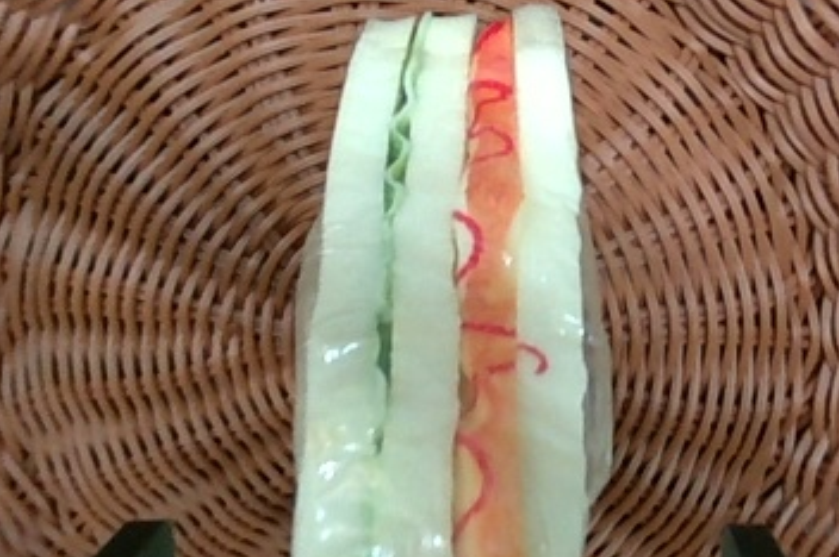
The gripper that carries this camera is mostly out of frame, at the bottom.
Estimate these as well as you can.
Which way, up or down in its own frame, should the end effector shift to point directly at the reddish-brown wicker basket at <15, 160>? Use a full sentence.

In the end effector's frame, the vertical direction toward the reddish-brown wicker basket at <15, 160> is up.

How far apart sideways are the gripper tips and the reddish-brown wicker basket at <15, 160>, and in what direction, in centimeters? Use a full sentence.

Taken left-right from the claw, the reddish-brown wicker basket at <15, 160> is located 11.9 centimeters left.

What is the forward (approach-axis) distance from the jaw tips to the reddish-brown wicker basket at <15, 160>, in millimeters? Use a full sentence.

Depth-wise, along the approach, the reddish-brown wicker basket at <15, 160> lies in front of the fingers by 86 millimeters.

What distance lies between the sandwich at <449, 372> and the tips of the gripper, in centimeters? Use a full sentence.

The straight-line distance between the gripper tips and the sandwich at <449, 372> is 3.3 centimeters.

